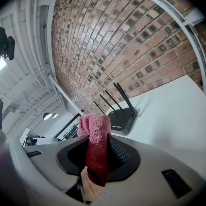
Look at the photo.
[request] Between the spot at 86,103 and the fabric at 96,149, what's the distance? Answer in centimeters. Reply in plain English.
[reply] The fabric at 96,149 lies at a distance from the spot at 86,103 of about 134.8 cm.
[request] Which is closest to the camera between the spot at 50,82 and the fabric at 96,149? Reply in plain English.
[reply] Between the spot at 50,82 and the fabric at 96,149, the one more in the foreground is the fabric at 96,149.
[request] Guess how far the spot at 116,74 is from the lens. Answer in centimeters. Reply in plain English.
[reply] Measured from the camera, the spot at 116,74 is 51.5 cm away.
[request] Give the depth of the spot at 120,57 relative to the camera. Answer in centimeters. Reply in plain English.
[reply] From where the picture was taken, the spot at 120,57 is about 38.9 cm away.
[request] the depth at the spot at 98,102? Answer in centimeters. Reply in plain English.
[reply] The spot at 98,102 lies at roughly 102.7 cm from the camera.
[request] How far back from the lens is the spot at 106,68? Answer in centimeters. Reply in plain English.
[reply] The scene depth at the spot at 106,68 is 52.9 cm.
